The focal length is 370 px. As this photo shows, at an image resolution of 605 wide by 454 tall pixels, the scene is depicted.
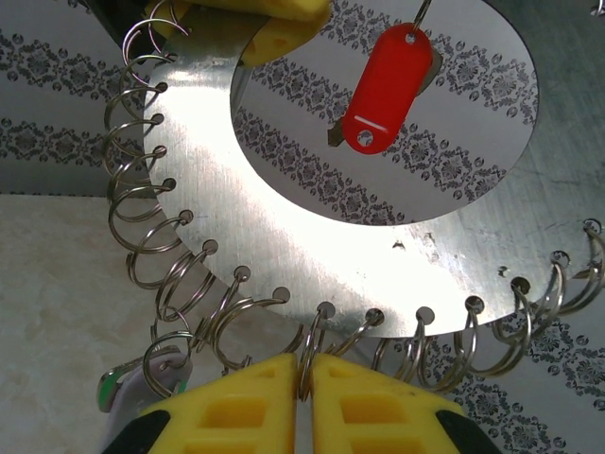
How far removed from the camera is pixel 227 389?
0.072 m

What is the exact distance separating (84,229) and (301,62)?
0.508m

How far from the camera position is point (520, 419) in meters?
0.525

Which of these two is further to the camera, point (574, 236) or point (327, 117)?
point (327, 117)

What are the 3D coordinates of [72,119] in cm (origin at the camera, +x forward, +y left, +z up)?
(66.0, 41.3, 20.0)

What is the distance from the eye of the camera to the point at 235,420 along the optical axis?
7.2 centimetres

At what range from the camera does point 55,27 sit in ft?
1.876

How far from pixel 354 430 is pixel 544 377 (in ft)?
1.904

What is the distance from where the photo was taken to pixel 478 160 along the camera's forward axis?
554 mm

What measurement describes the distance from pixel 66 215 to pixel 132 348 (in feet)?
0.999

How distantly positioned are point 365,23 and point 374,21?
19mm

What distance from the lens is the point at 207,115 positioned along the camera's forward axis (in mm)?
112

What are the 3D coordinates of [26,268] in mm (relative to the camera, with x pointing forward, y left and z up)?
(485, 363, -49)

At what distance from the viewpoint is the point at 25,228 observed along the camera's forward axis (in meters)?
0.548

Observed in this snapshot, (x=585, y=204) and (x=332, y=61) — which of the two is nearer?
(x=585, y=204)

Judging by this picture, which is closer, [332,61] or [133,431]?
[133,431]

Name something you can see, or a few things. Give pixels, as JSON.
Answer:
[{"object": "keyring", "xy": [285, 237]}, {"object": "green-headed key", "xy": [112, 386]}, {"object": "links", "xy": [143, 202]}]

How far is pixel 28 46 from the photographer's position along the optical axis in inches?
22.16
